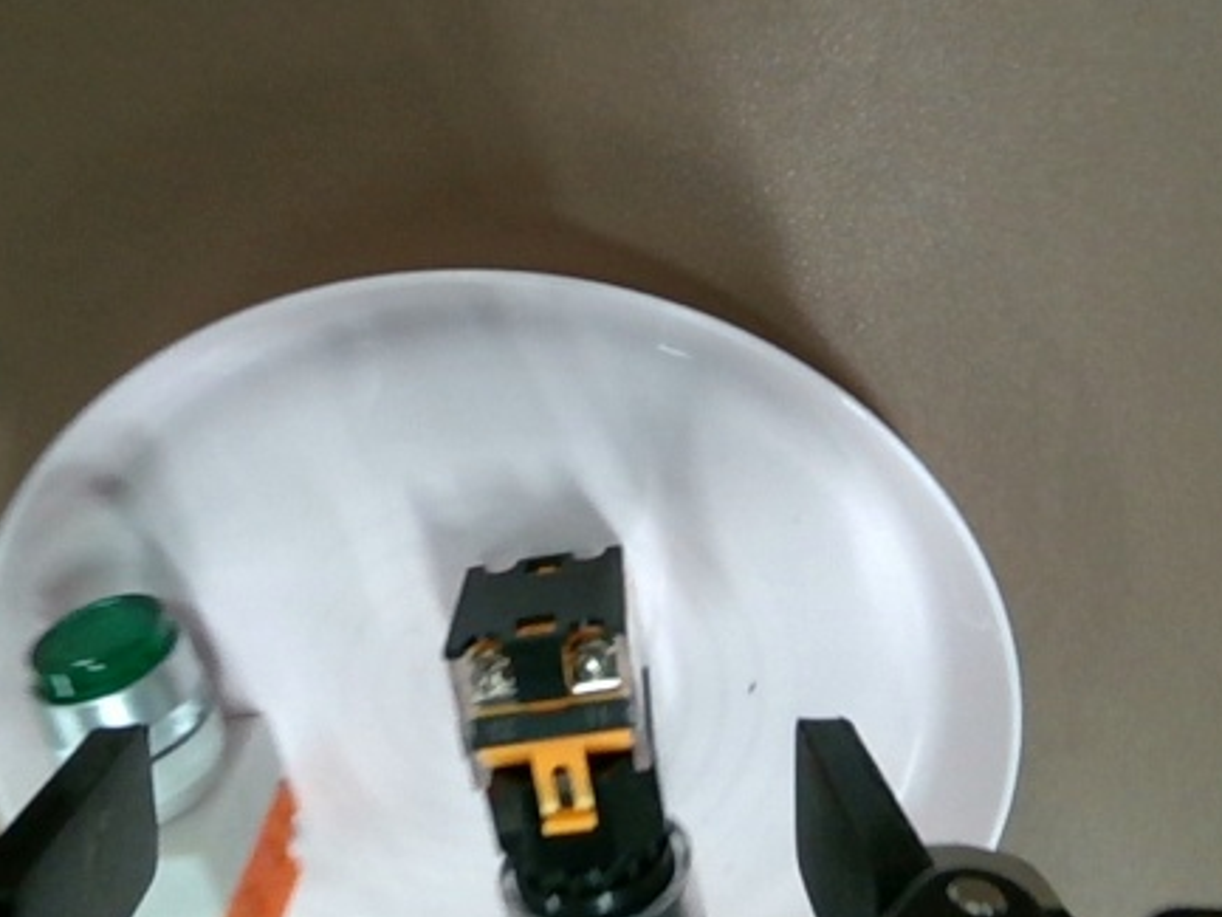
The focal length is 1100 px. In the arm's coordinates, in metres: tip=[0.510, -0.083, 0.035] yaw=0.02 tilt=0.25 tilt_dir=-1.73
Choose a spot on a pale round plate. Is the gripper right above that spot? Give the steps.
Pale round plate: at (766, 481)
Spot straight below the gripper: (478, 707)
Error right in the image ≈ 0.048 m
Error up in the image ≈ 0.025 m
Image right, in the arm's axes = (cos(yaw), sin(yaw)) = (cos(0.02), sin(0.02)) = (1.000, 0.020)
Image up, in the arm's axes = (-sin(yaw), cos(yaw)) = (-0.020, 1.000)
Move = error right * image right + error up * image up = 0.048 * (1.000, 0.020) + 0.025 * (-0.020, 1.000) = (0.048, 0.026) m
Goal = tip + move = (0.510, -0.083) + (0.048, 0.026) = (0.558, -0.057) m
Length of the move = sqrt(0.048^2 + 0.026^2) = 0.055 m
Lined up (within 0.02 m)? 0.055 >= 0.02, so no
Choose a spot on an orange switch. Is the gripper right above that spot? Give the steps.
Orange switch: at (554, 751)
Spot straight below the gripper: (478, 707)
Error right in the image ≈ 0.012 m
Error up in the image ≈ -0.006 m
Image right, in the arm's axes = (cos(yaw), sin(yaw)) = (cos(0.02), sin(0.02)) = (1.000, 0.020)
Image up, in the arm's axes = (-sin(yaw), cos(yaw)) = (-0.020, 1.000)
Move = error right * image right + error up * image up = 0.012 * (1.000, 0.020) + (-0.006) * (-0.020, 1.000) = (0.012, -0.006) m
Goal = tip + move = (0.510, -0.083) + (0.012, -0.006) = (0.522, -0.089) m
Length of the move = sqrt(0.012^2 + (-0.006)^2) = 0.013 m
Lined up (within 0.02 m)? 0.013 < 0.02, so yes
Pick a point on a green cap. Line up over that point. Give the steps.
Green cap: at (103, 658)
Spot straight below the gripper: (478, 707)
Error right in the image ≈ -0.064 m
Error up in the image ≈ 0.000 m
Image right, in the arm's axes = (cos(yaw), sin(yaw)) = (cos(0.02), sin(0.02)) = (1.000, 0.020)
Image up, in the arm's axes = (-sin(yaw), cos(yaw)) = (-0.020, 1.000)
Move = error right * image right + error up * image up = -0.064 * (1.000, 0.020) + 0.000 * (-0.020, 1.000) = (-0.064, -0.001) m
Goal = tip + move = (0.510, -0.083) + (-0.064, -0.001) = (0.446, -0.084) m
Length of the move = sqrt((-0.064)^2 + (-0.001)^2) = 0.064 m
Lined up already (within 0.02 m)? 0.064 >= 0.02, so no
